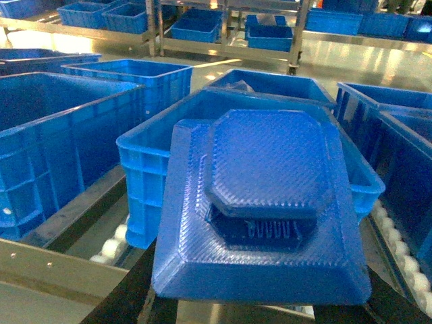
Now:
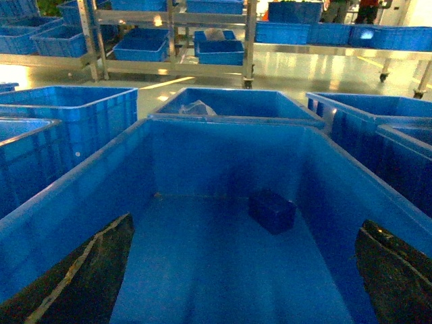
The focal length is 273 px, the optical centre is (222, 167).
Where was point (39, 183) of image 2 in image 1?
[128, 125]
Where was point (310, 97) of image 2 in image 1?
[340, 86]
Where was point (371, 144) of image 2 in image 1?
[373, 126]
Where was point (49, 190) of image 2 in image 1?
[153, 118]
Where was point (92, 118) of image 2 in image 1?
[160, 86]
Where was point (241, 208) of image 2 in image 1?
hidden
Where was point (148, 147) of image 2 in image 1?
[201, 110]
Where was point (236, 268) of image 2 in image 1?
hidden
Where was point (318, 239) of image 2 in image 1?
hidden
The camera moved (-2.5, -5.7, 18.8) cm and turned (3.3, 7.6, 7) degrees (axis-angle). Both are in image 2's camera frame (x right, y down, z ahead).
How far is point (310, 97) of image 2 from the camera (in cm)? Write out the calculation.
Same point in image 1: (340, 86)
Lens distortion: small
Without the rotation = (340, 86) rotated by (-3.3, -7.6, -7) degrees = (289, 95)
Disparity in x = 289 - 310 = -21 px
Pixels from centre = 289 - 222 = 67 px
Depth = (focal length × move right - pixels from centre × move ahead) / disparity = (273 × (-2.5) - 67 × 18.8) / (-21) = (-682.5 - 1259.6) / (-21) = -1942.1 / (-21) = 92.5 cm
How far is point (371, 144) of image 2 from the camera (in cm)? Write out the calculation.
Same point in image 1: (373, 126)
Lens distortion: small
Without the rotation = (373, 126) rotated by (-3.3, -7.6, -7) degrees = (323, 129)
Disparity in x = 323 - 371 = -48 px
Pixels from centre = 323 - 222 = 101 px
Depth = (focal length × move right - pixels from centre × move ahead) / disparity = (273 × (-2.5) - 101 × 18.8) / (-48) = (-682.5 - 1898.8) / (-48) = -2581.3 / (-48) = 53.8 cm
